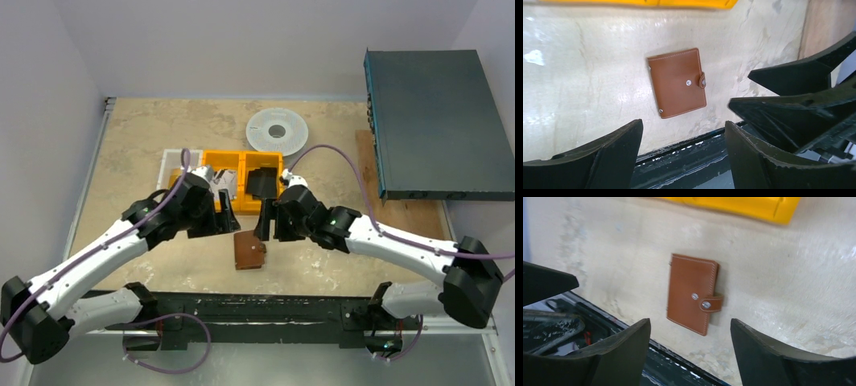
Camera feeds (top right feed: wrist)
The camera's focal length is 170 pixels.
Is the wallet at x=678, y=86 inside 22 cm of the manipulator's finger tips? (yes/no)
Yes.
